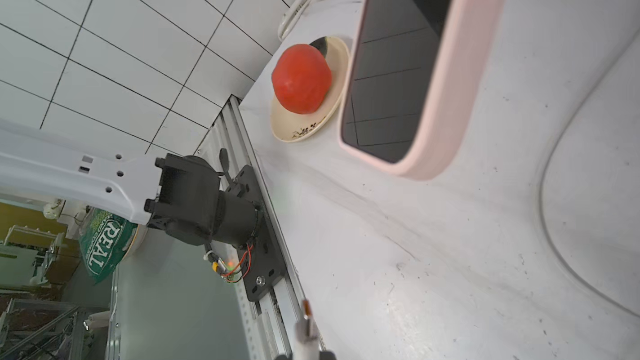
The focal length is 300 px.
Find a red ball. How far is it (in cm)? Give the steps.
Pixel: (303, 74)
Edges: (276, 65), (327, 93)
Size in the image = √((327 − 276)² + (93 − 65)²) = 58 px
Actual size ≈ 7.3 cm
Depth = focal length × actual size ÷ size in the image = 300 × 7.3 ÷ 58 = 37.8 cm
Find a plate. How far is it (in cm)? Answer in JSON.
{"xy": [294, 126], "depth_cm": 44.0}
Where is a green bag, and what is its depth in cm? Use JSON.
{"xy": [108, 235], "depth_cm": 68.6}
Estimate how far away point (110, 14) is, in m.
0.477
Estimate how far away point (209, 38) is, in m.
0.550
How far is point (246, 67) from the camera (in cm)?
60.4
